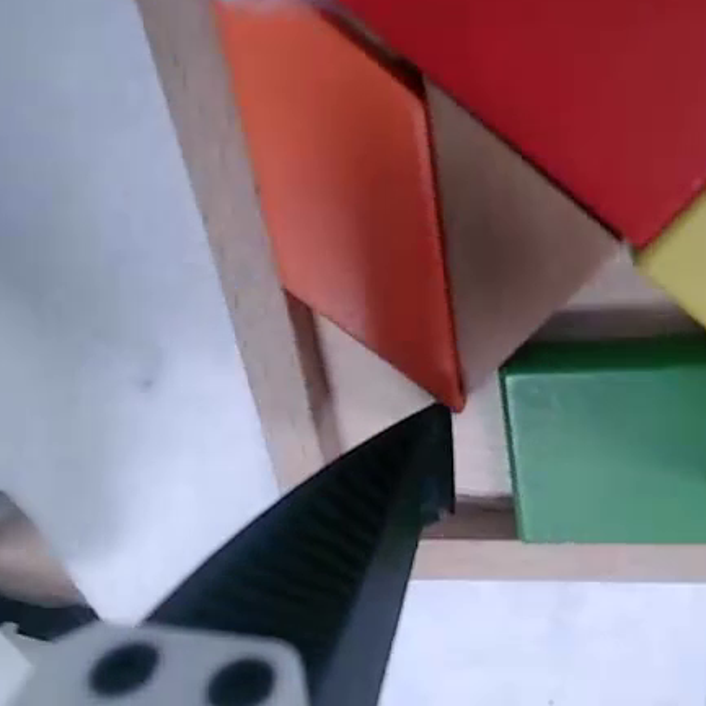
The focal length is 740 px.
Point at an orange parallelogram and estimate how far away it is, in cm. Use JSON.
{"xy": [348, 201], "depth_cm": 11.1}
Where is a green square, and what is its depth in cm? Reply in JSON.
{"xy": [620, 437], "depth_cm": 12.6}
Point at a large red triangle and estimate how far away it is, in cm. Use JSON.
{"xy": [633, 56], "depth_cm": 9.7}
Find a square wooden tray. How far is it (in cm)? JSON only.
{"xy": [227, 250], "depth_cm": 11.9}
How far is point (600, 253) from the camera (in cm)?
11.1
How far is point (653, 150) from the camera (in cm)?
10.2
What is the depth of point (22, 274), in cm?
12.7
